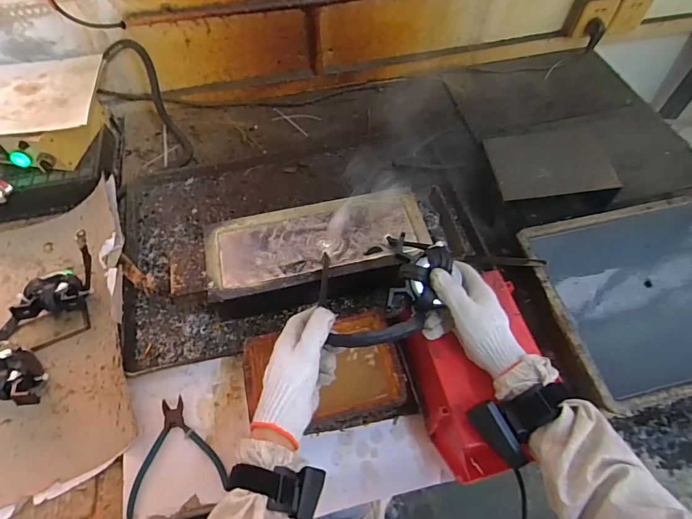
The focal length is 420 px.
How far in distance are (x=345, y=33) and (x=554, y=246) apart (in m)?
1.089

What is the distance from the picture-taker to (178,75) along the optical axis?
0.938m

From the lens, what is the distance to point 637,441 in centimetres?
152.5

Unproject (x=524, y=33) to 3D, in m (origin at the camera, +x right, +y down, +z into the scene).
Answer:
(0.439, -0.556, 1.045)

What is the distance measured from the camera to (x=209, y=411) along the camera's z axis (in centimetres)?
61.2

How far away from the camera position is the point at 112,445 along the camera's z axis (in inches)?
23.54

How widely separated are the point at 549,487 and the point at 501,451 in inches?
2.20

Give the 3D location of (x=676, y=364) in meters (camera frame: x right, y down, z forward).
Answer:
(0.707, 0.225, 0.910)

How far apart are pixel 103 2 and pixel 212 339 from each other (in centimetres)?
66.8

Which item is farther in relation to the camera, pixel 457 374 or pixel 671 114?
pixel 671 114

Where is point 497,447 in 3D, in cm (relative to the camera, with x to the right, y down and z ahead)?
(16.0, 19.8, 44.9)

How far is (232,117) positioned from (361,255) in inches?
20.81

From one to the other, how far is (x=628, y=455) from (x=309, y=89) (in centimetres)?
91.5

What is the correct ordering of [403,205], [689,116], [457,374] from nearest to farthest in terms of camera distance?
[457,374], [403,205], [689,116]

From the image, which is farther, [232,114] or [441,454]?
[232,114]

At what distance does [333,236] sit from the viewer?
66.7 cm

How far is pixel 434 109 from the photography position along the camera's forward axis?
96.7cm

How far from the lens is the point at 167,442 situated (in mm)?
589

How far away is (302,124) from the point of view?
3.108 feet

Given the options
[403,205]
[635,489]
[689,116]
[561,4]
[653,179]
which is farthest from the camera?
[689,116]

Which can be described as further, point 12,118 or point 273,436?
point 12,118

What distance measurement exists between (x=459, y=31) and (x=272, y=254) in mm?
742

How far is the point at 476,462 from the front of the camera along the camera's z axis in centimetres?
51.1
